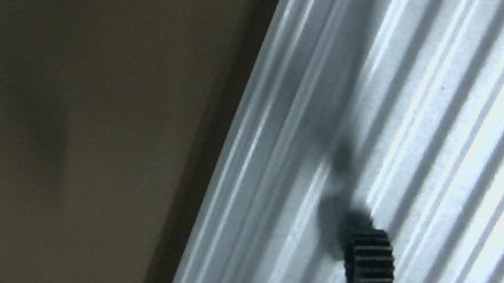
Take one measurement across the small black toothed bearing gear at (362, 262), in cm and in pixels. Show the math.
True span ≈ 1.6 cm
Edges: (345, 262), (393, 262)
Apparent span = 393 - 345 = 48 px
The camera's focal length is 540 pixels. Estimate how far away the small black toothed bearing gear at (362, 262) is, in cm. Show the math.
Distance from the camera = focal length · true span / apparent span = 540 · 1.6 / 48 = 18.0 cm
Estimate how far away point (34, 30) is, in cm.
18.0
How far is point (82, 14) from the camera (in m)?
0.18
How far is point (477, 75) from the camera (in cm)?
17.1
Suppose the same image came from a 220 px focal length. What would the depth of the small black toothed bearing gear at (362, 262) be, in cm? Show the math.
Distance from the camera = focal length · true span / apparent span = 220 · 1.6 / 48 = 7.3 cm
